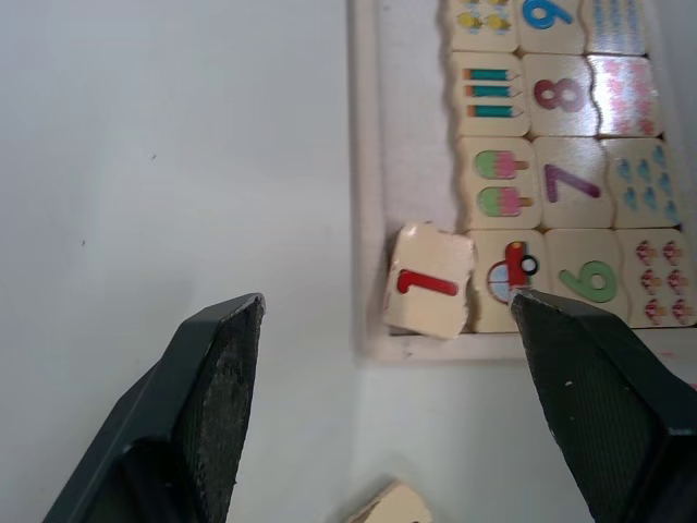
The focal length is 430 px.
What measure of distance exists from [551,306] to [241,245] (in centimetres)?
10.0

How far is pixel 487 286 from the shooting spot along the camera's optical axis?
5.81 inches

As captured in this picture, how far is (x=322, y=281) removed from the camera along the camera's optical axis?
0.148 m

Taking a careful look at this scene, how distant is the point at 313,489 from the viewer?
13.5cm

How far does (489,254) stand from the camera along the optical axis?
0.492ft

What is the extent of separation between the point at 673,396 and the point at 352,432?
0.098m

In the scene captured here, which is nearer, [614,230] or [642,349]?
[642,349]

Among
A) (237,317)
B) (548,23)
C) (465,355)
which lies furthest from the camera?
(548,23)

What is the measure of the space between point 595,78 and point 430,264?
104mm

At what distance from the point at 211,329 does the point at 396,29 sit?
147 millimetres

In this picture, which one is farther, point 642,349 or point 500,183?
point 500,183

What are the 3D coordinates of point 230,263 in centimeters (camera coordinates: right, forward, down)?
(-4.1, 14.7, 0.1)

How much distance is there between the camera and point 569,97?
165 mm

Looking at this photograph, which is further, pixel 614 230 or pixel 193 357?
pixel 614 230

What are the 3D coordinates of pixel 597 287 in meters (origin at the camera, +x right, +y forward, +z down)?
(0.089, 0.151, 0.010)

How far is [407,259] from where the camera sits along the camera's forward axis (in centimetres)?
14.7

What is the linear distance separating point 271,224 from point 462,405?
0.090 metres

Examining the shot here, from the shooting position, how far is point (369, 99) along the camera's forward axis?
0.530ft

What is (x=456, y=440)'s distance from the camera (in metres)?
0.141

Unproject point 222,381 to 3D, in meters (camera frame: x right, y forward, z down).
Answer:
(-0.022, 0.074, 0.021)

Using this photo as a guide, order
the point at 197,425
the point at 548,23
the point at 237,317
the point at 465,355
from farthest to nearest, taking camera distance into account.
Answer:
the point at 548,23
the point at 465,355
the point at 237,317
the point at 197,425

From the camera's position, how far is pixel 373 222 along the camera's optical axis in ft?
0.496
